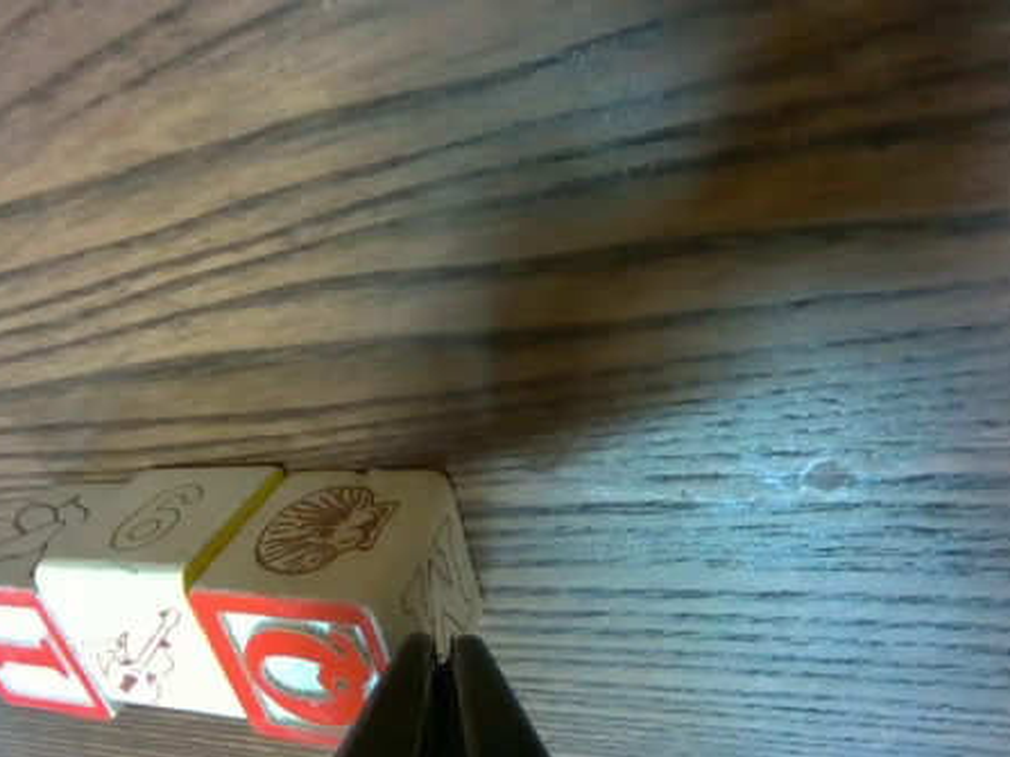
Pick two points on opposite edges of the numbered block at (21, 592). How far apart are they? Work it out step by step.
Physical size ≈ 3.6 cm
Opposite edges: (21, 511), (21, 706)
Size in the image = 706 - 511 = 195 px
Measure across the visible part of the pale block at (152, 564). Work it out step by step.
Physical size ≈ 3.9 cm
Opposite edges: (130, 701), (168, 469)
Size in the image = √((168 - 130)² + (701 - 469)²) = 235 px
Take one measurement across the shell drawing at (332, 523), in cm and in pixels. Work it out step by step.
Physical size ≈ 2.1 cm
Opposite edges: (257, 554), (390, 501)
Size in the image = √((390 - 257)² + (554 - 501)²) = 143 px
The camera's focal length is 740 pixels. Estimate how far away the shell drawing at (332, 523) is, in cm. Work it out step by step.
Depth = focal length × physical size / size in the image = 740 × 2.1 / 143 = 10.9 cm
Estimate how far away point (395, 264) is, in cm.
10.0
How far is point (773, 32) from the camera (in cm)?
7.4
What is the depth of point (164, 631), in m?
0.109
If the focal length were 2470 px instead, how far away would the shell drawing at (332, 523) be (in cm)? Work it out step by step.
Depth = focal length × physical size / size in the image = 2470 × 2.1 / 143 = 36.3 cm
